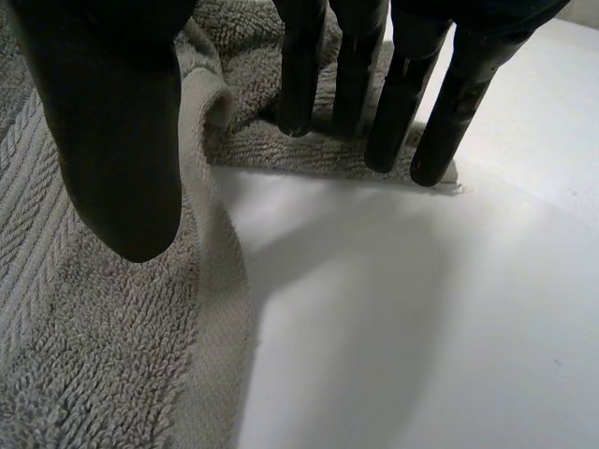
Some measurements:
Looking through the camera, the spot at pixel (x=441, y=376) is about 22 centimeters away.
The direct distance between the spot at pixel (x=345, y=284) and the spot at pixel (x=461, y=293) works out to 8 centimeters.
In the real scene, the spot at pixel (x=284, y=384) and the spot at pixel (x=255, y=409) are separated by 2 centimeters, point to point.
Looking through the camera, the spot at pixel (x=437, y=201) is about 29 centimeters away.
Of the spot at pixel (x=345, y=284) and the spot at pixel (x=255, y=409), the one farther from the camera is the spot at pixel (x=345, y=284).
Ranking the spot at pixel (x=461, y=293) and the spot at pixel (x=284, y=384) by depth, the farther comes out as the spot at pixel (x=461, y=293).
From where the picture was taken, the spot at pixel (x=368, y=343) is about 23 centimeters away.
